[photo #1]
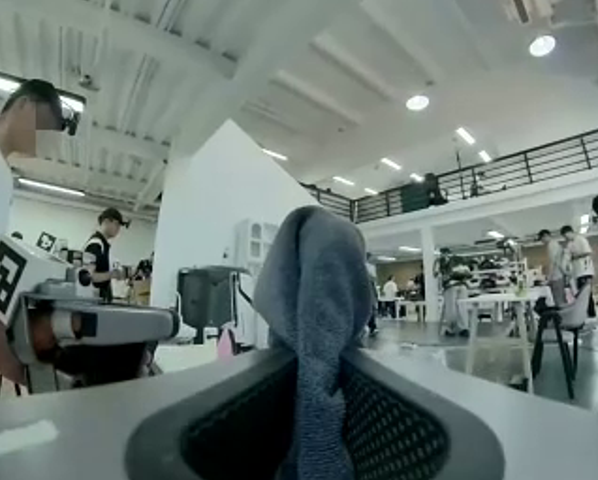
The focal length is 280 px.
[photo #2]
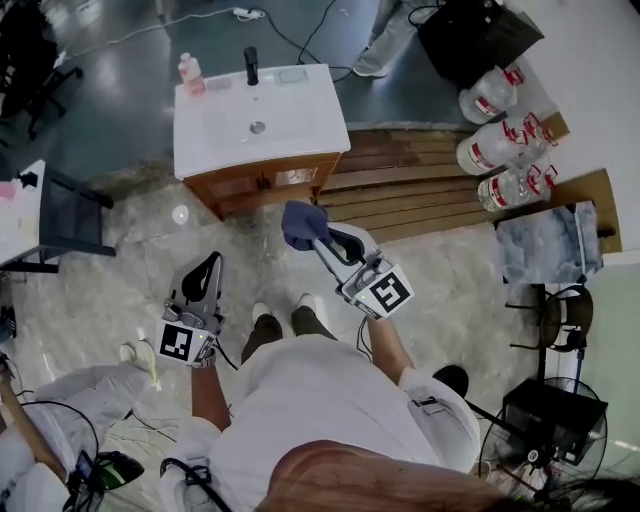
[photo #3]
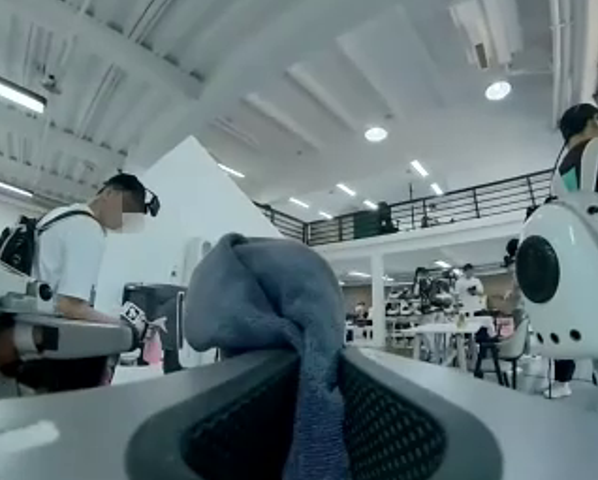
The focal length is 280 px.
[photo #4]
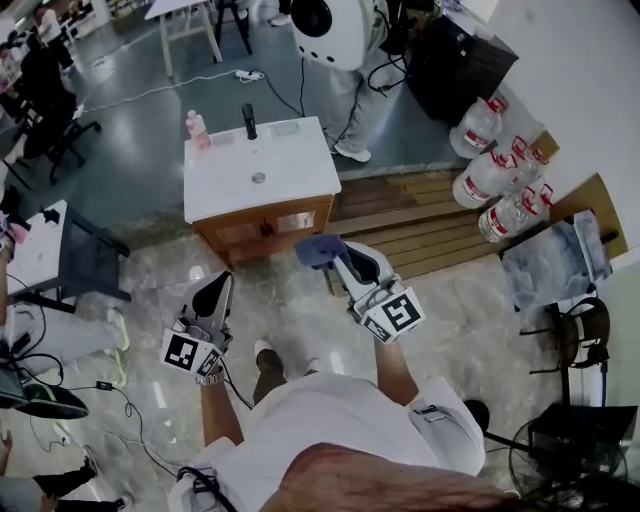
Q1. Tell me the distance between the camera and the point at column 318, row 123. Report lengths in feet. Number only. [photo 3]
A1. 25

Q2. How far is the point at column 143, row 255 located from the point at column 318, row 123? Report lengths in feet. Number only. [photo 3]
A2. 20

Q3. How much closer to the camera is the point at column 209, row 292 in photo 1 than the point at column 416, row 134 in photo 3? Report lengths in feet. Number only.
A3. 13

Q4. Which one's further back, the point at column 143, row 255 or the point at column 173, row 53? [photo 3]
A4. point at column 143, row 255

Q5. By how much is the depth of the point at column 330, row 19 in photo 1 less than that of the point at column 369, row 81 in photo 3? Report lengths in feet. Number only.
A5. 15

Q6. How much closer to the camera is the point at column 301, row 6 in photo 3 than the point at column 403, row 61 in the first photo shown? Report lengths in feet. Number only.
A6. 14

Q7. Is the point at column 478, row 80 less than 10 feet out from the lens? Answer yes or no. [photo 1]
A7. no

